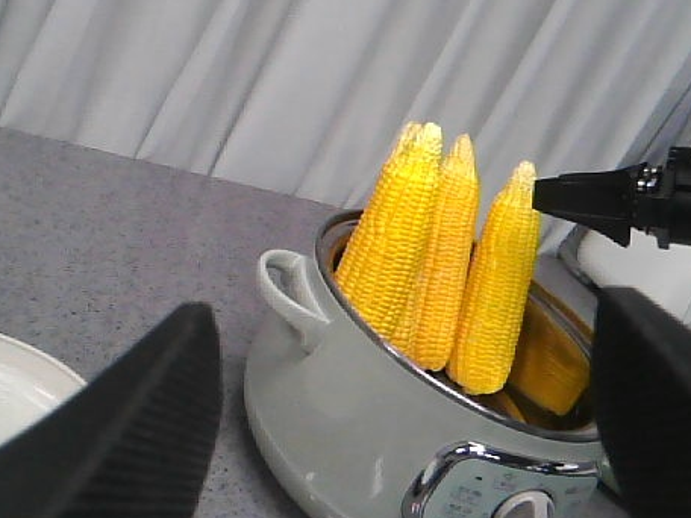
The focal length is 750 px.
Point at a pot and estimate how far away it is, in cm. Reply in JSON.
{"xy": [399, 461], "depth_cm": 41.4}
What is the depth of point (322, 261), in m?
0.474
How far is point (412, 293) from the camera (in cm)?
53.4
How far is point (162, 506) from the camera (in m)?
0.089
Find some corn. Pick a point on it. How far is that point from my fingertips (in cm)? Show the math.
Where the fingertips would meet: at (403, 345), depth ≈ 12.0 cm
Corn: at (500, 274), depth ≈ 56.3 cm
Ahead = object depth − fingertip depth = 56.3 − 12.0 = 44.3 cm
Right of the fingertips ≈ 7.4 cm
Down from the fingertips ≈ 5.8 cm
Total distance = √(ahead² + right² + down²) = √(44.3² + 7.4² + 5.8²) = 45.3 cm
